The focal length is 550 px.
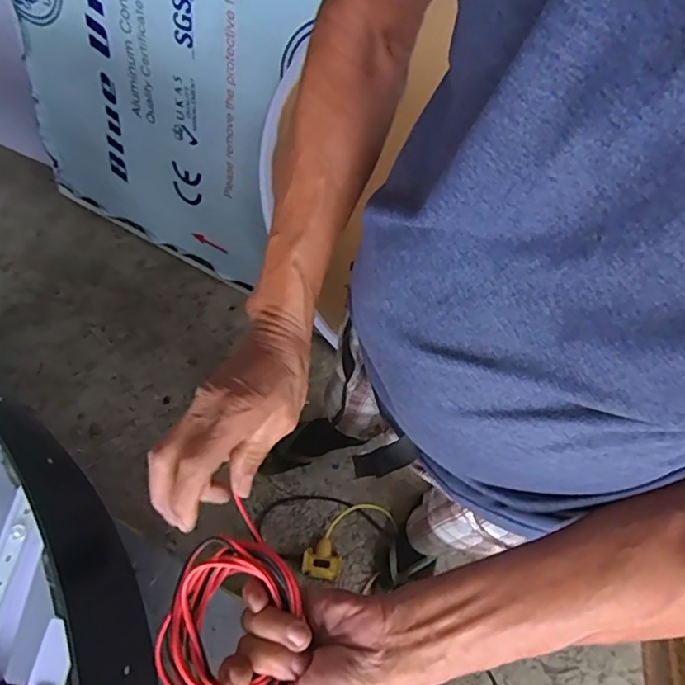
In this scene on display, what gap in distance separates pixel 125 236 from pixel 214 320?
370 millimetres

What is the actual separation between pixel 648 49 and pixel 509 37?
2.70 inches

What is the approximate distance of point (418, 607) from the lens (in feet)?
1.176

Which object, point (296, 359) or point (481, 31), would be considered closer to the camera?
point (481, 31)

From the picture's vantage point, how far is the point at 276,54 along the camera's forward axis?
107.4cm

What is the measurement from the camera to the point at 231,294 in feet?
4.943

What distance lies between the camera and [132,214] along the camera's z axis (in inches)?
60.18

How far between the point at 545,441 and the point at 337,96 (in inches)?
10.84

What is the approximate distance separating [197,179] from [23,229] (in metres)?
0.654

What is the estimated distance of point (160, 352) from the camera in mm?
1460

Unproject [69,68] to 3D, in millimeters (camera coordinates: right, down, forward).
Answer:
(-664, -666, 1341)

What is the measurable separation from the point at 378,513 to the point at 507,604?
3.115ft

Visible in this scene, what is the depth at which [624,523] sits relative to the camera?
339 millimetres

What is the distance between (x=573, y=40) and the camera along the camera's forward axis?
0.181m

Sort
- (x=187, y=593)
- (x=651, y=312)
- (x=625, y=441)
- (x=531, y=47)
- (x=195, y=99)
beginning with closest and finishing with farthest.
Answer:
(x=531, y=47)
(x=651, y=312)
(x=625, y=441)
(x=187, y=593)
(x=195, y=99)

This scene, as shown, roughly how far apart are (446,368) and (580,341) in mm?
78

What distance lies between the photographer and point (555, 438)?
31.0 centimetres

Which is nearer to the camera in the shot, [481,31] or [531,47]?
[531,47]

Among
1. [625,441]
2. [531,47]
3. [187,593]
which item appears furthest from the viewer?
[187,593]

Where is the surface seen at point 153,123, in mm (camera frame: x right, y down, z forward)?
(-444, -516, 1297)

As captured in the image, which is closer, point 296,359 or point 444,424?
point 444,424

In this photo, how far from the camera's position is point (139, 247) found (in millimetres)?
1552

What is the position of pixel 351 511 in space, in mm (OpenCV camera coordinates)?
(20, 381, 1244)
